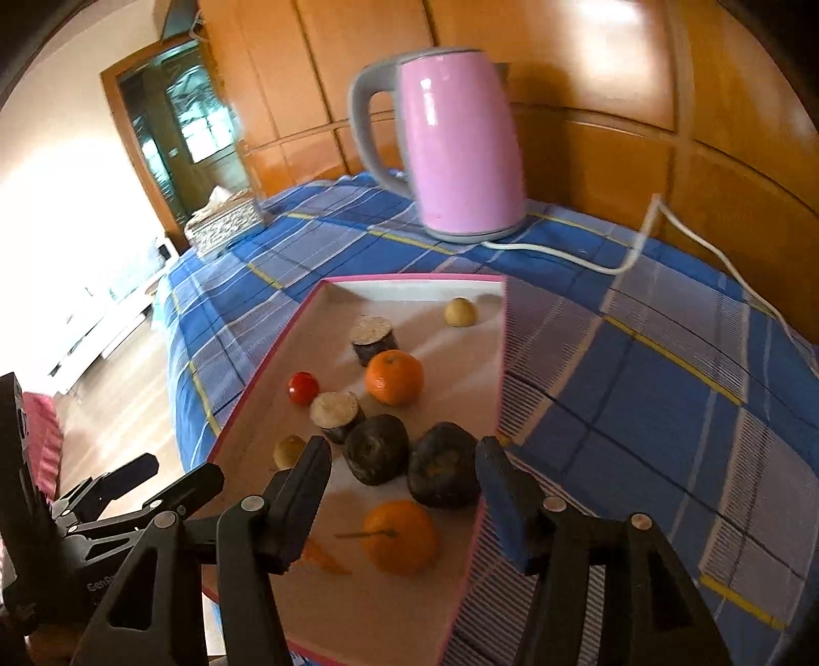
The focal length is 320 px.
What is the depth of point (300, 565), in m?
0.15
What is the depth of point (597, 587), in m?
0.11
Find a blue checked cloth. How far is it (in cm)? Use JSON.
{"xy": [652, 392], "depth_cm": 18.3}
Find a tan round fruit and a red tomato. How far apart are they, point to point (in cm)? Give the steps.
Tan round fruit: at (461, 313), depth ≈ 24.7 cm
Red tomato: at (302, 387), depth ≈ 22.7 cm
Gap across the image ≈ 13.5 cm
Depth gap = 24.7 - 22.7 = 2.0 cm
Total distance = √(gap across the image² + depth gap²) = √(13.5² + 2.0²) = 13.6 cm
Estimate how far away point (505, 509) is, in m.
0.08
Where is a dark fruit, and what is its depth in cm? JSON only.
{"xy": [442, 479], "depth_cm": 15.3}
